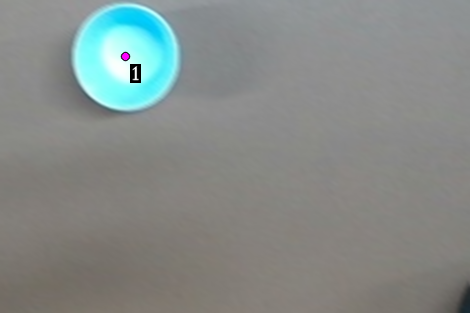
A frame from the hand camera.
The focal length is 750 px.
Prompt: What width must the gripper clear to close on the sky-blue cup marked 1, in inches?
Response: About 3.3 in across.

